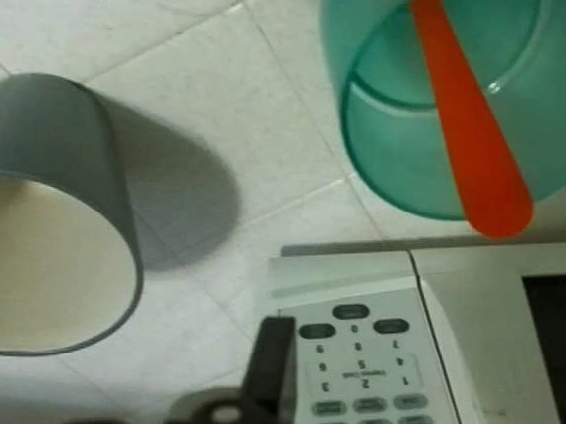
(1) How far away from the viewer does pixel (x=209, y=107) sit?
Options: 4.9 in | 8.4 in | 14.4 in | 24.8 in
Solution: 14.4 in
(2) which one is more distant pixel (x=61, y=127) or the orange spoon at (x=472, y=121)
Options: pixel (x=61, y=127) | the orange spoon at (x=472, y=121)
Solution: pixel (x=61, y=127)
(3) How far from the camera would you say pixel (x=27, y=156) is?
Options: 18.1 in | 30.4 in | 10.7 in
Solution: 10.7 in
(4) Where along the depth axis is pixel (x=524, y=155), counting from the camera?
Options: 4.5 in | 9.7 in
Solution: 9.7 in
(5) Quick one: pixel (x=497, y=165) or pixel (x=61, y=214), which is farther out from the camera?
Options: pixel (x=61, y=214) | pixel (x=497, y=165)
Solution: pixel (x=61, y=214)
